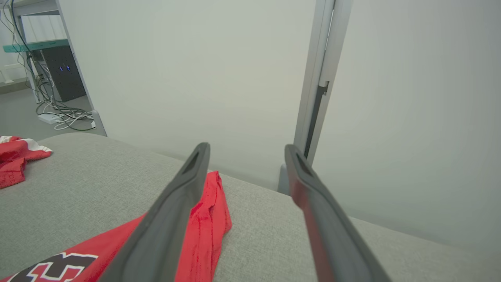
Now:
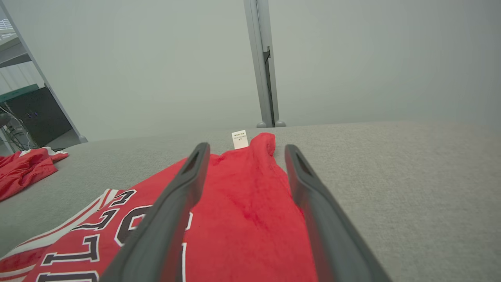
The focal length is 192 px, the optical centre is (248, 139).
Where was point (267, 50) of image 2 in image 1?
[324, 85]
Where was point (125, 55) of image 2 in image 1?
[154, 41]
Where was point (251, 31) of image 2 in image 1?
[312, 56]
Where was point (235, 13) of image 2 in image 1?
[297, 26]
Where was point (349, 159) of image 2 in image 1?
out of view
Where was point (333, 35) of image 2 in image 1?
[423, 92]
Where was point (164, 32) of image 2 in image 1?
[204, 27]
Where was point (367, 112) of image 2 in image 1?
[429, 198]
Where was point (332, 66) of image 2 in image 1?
[406, 130]
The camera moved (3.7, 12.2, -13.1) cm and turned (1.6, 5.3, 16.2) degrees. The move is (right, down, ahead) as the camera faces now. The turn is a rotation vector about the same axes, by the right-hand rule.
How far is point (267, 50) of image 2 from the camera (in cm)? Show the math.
In image 1: (324, 85)
Lens distortion: small
Without the rotation = (324, 85) rotated by (-1.6, -5.3, -16.2) degrees = (287, 76)
Shift in y = 76 - 50 = 26 px
Pixels from centre = 76 - 139 = -63 px
Depth = (focal length · move down - pixels from centre · move ahead) / shift = (192 · 12.2 - (-63) · (-13.1)) / 26 = (2342.4 - 825.3) / 26 = 1517.1 / 26 = 58.3 cm
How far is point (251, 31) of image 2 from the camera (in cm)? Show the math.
In image 1: (312, 56)
Lens distortion: small
Without the rotation = (312, 56) rotated by (-1.6, -5.3, -16.2) degrees = (269, 52)
Shift in y = 52 - 31 = 21 px
Pixels from centre = 52 - 139 = -87 px
Depth = (focal length · move down - pixels from centre · move ahead) / shift = (192 · 12.2 - (-87) · (-13.1)) / 21 = (2342.4 - 1139.7) / 21 = 1202.7 / 21 = 57.3 cm
